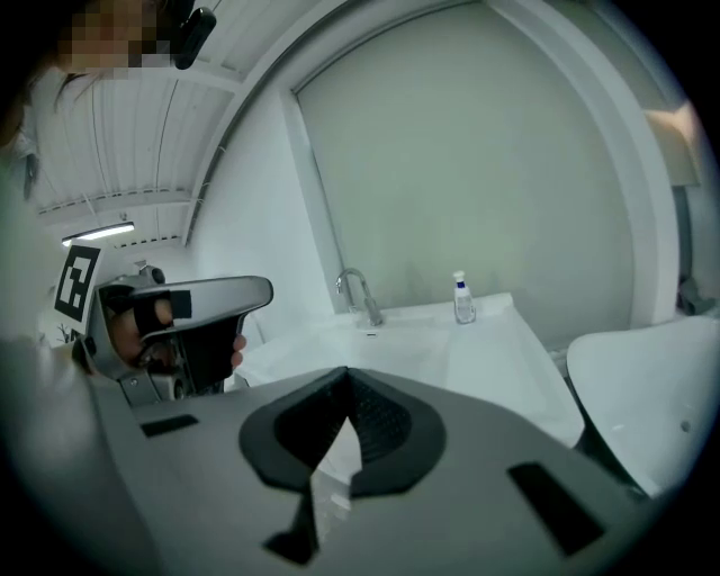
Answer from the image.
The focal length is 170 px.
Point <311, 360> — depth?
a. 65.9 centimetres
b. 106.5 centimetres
a

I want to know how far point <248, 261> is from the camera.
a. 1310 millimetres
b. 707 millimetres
a

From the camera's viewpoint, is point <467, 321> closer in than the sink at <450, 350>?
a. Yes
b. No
b

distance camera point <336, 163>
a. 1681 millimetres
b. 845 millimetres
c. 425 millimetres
b

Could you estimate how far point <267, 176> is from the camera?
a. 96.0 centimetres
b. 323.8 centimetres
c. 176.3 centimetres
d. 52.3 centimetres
a

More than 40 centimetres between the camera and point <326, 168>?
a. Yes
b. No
a

